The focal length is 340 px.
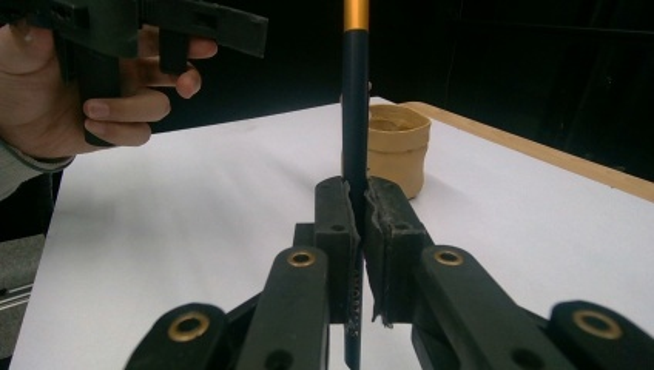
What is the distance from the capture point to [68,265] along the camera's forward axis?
0.248 meters

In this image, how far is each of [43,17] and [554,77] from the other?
5.304ft

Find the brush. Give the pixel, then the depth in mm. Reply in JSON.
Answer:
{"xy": [355, 100], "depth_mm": 84}

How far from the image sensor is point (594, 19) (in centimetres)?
136.0

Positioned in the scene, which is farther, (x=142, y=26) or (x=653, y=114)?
(x=653, y=114)

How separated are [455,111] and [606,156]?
2.894ft

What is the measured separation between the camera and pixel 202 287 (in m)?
0.231

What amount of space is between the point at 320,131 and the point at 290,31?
1.511 feet

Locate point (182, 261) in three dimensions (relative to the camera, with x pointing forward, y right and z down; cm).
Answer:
(25.3, -10.9, 5.8)

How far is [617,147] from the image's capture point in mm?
1669

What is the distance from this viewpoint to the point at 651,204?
12.54 inches

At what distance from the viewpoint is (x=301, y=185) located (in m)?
0.354

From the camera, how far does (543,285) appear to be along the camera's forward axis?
23.1cm

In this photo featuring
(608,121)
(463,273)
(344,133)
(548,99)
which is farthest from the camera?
(608,121)

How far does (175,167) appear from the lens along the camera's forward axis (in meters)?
0.390

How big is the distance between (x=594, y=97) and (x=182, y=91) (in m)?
1.556

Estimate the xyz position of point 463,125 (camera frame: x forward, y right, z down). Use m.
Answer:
(0.561, 0.230, -0.099)

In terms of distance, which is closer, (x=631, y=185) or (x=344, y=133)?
(x=344, y=133)
